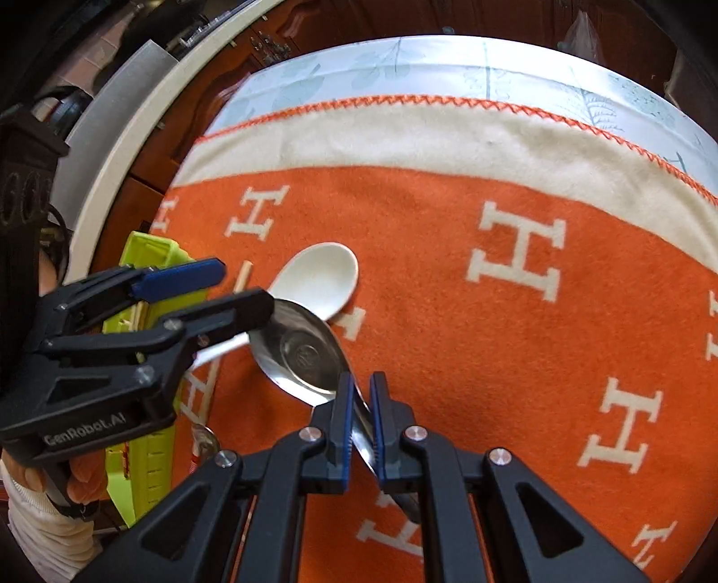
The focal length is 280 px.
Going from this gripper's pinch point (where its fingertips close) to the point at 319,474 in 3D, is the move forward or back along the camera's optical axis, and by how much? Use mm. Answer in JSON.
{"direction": "back", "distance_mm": 63}

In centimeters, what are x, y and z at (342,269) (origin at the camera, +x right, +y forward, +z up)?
(-0.9, 14.0, 2.1)

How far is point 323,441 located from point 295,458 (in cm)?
1.1

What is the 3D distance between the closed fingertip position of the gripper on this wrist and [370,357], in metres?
0.014

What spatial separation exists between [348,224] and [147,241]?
0.578ft

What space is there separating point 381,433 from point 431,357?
0.051 metres

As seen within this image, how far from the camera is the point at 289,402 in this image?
142 millimetres

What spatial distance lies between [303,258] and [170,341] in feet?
0.287

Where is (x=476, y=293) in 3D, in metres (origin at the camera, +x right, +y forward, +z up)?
(0.053, 0.118, 0.007)

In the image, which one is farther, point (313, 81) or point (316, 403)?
point (313, 81)

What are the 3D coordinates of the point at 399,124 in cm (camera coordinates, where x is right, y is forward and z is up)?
(2.6, 15.2, 12.3)

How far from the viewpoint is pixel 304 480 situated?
2.54 inches

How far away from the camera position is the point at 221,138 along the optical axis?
0.238m

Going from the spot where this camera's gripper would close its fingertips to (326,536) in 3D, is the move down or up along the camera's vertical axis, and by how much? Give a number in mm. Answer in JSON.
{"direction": "down", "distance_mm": 95}

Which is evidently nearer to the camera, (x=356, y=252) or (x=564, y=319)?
(x=564, y=319)

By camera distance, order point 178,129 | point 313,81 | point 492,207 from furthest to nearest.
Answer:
1. point 178,129
2. point 313,81
3. point 492,207

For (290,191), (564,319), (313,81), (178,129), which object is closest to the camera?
(564,319)

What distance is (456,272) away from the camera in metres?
0.123

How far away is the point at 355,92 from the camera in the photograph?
0.178m

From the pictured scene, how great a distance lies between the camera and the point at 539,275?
10.8cm

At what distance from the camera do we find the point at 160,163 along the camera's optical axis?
0.981 ft

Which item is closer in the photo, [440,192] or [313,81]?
[440,192]

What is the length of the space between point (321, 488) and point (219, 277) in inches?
5.38

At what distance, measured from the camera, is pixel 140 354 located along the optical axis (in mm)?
70

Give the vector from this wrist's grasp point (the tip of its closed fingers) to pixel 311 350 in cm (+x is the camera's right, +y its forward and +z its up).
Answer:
(-2.5, 0.3, 1.6)

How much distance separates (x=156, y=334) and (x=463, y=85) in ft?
0.787

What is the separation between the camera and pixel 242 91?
0.272 m
